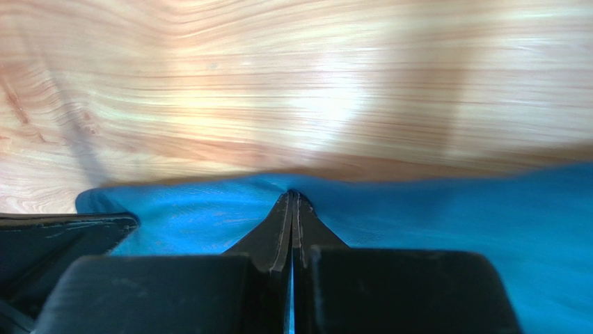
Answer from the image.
### Okay, how far behind the spot at (342, 14) does the spot at (253, 149) sit in meters?
0.045 metres

### distance camera the spot at (357, 25)
Measure in meters.
0.109 metres

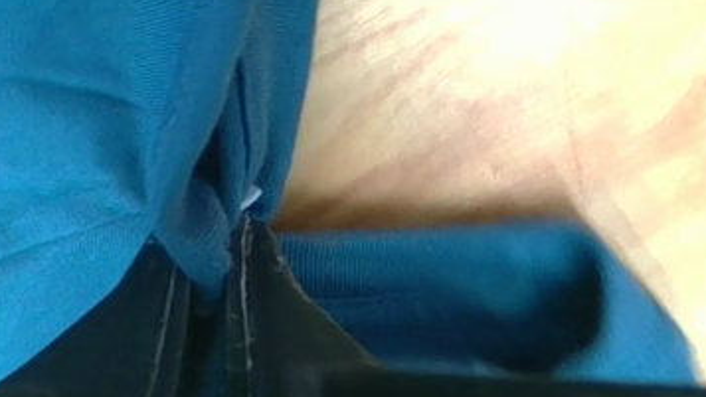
### distance camera the spot at (631, 234)
Measure in meters.
0.174 metres

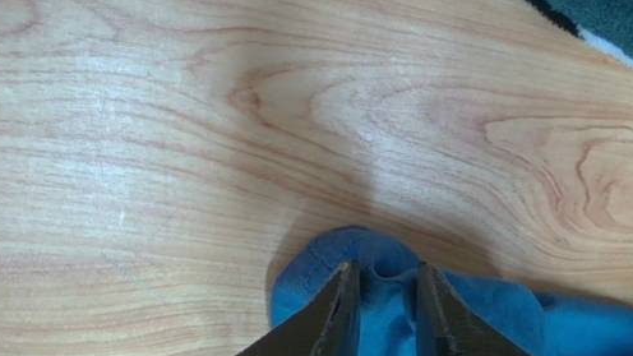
### distance camera the spot at (137, 120)
Measure in meters.
0.158 metres

